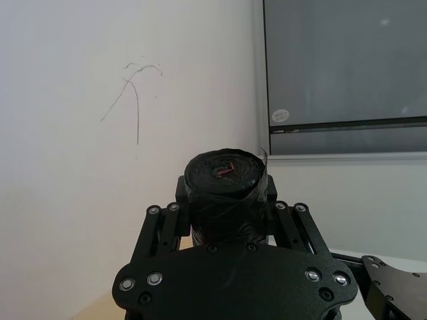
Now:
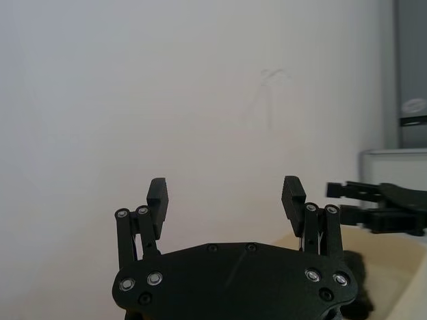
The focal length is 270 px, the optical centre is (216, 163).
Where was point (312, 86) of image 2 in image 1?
[189, 88]
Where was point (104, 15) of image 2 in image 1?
out of view
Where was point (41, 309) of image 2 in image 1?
out of view
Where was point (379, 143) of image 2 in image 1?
[253, 149]
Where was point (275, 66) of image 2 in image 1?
[144, 60]
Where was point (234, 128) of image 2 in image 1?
[87, 131]
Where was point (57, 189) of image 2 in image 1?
out of view
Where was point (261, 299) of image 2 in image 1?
on the gripper
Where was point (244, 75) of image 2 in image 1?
[102, 65]
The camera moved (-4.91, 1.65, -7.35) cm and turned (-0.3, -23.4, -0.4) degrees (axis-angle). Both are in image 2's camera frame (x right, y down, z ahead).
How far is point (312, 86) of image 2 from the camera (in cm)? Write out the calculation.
In image 1: (189, 88)
Lens distortion: small
With the camera's turn undone = (189, 88) rotated by (0.3, 23.4, 0.4) degrees = (303, 83)
Disparity in x = 303 - 312 = -9 px, too small to triangulate
Depth ≈ 66.7 cm
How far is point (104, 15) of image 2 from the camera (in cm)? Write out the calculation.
In image 1: out of view, so can't triangulate
Depth ≈ 32.8 cm
